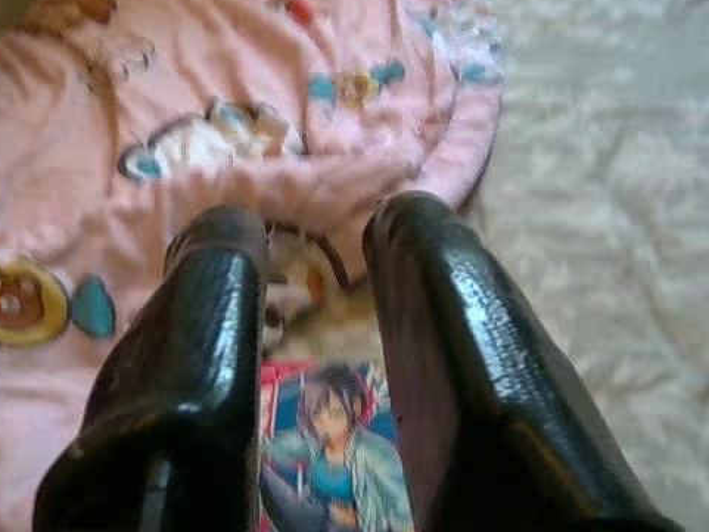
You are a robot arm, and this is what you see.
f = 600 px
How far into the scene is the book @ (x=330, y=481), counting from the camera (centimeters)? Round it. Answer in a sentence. From the lens, the book @ (x=330, y=481) is about 36 cm away.
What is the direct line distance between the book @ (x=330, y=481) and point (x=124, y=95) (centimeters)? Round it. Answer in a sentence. Taking depth into account, the book @ (x=330, y=481) and point (x=124, y=95) are 48 cm apart.
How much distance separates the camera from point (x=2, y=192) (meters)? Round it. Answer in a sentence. The camera sees point (x=2, y=192) at a depth of 0.53 m.
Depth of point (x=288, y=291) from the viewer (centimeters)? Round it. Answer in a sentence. Point (x=288, y=291) is at a depth of 45 cm.
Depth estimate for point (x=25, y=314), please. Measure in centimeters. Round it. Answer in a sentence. Relative to the camera, point (x=25, y=314) sits at a depth of 39 cm.
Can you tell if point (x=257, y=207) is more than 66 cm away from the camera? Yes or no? no
